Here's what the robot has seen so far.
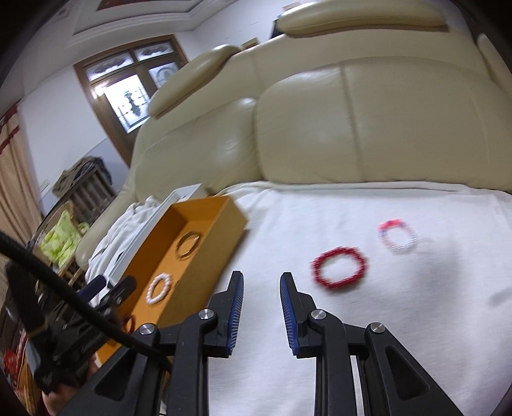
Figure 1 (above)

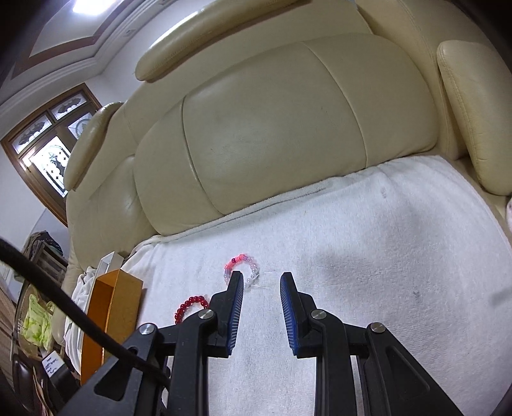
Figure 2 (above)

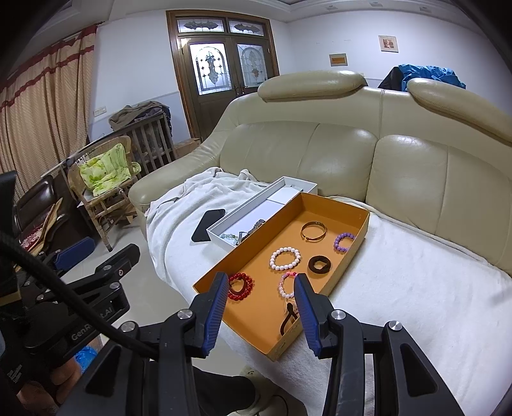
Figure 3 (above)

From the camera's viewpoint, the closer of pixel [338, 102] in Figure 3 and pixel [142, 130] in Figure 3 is pixel [338, 102] in Figure 3.
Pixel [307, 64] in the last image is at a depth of 3.206m.
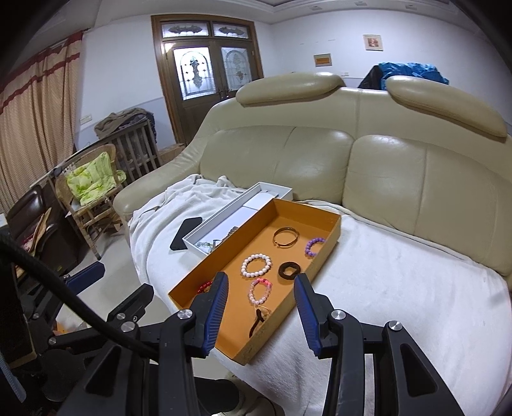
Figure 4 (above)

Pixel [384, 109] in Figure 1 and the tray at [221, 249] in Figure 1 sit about 0.360m from each other.
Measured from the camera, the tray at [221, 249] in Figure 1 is 0.290m away.
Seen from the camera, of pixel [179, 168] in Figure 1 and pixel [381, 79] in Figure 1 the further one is pixel [179, 168] in Figure 1.
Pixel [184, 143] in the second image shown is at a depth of 0.322m.
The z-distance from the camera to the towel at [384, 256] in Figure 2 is 0.178m.
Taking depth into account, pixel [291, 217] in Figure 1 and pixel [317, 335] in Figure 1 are 0.267m apart.
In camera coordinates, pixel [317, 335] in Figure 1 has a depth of 0.069m.
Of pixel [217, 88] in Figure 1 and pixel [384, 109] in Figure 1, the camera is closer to pixel [384, 109] in Figure 1.
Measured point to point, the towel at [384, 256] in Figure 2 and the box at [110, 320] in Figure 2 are 0.427m apart.
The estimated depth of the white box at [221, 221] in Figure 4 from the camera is 0.593m.
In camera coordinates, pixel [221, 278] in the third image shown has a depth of 0.117m.
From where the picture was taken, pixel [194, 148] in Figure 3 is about 2.301m away.
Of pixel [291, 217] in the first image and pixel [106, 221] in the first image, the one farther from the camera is pixel [106, 221] in the first image.
